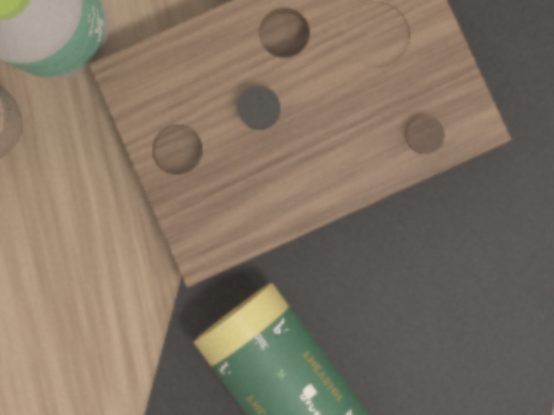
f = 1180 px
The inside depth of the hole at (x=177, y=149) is 1.3 centimeters.
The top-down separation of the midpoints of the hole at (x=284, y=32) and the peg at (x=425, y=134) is 9.3 centimeters.
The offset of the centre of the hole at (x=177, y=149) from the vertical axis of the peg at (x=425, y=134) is 13.1 centimeters.
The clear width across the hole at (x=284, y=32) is 2.7 centimeters.
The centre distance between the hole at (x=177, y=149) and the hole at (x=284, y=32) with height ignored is 8.4 centimeters.
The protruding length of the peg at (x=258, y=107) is 0.9 centimeters.
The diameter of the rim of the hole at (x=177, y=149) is 2.7 centimeters.
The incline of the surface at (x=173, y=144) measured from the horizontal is 0°.
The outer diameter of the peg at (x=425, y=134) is 2.0 centimeters.
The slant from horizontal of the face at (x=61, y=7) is 58°.
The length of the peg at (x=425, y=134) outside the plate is 0.8 centimeters.
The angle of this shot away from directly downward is 1°.
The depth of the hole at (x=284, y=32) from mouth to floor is 2.0 centimeters.
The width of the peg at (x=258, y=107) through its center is 2.3 centimeters.
